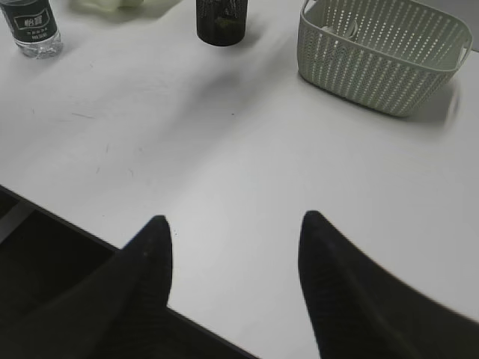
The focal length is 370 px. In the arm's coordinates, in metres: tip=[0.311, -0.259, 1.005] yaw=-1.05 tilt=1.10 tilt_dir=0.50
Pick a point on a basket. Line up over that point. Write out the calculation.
Basket: at (382, 54)
Where the gripper would land: below the image
Error right in the image ≈ 0.177 m
Error up in the image ≈ 0.305 m
Image right, in the arm's axes = (cos(yaw), sin(yaw)) = (cos(-1.05), sin(-1.05)) = (0.498, -0.867)
Image up, in the arm's axes = (-sin(yaw), cos(yaw)) = (0.867, 0.498)
Move = error right * image right + error up * image up = 0.177 * (0.498, -0.867) + 0.305 * (0.867, 0.498) = (0.353, -0.002) m
New position = tip + move = (0.311, -0.259) + (0.353, -0.002) = (0.664, -0.261) m
Distance to move = sqrt(0.353^2 + (-0.002)^2) = 0.353 m
Lined up before the move (within 0.02 m)? 0.353 >= 0.02, so no
